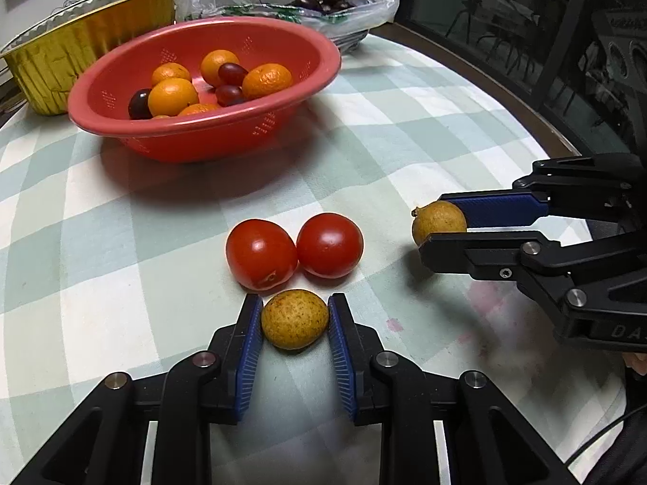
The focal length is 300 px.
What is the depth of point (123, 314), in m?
0.12
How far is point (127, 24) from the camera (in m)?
0.19
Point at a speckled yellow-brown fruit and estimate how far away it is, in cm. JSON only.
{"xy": [294, 317], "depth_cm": 10.8}
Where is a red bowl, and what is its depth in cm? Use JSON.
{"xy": [126, 67], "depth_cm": 19.3}
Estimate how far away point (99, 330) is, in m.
0.12
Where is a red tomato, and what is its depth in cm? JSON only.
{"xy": [262, 257], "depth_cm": 12.0}
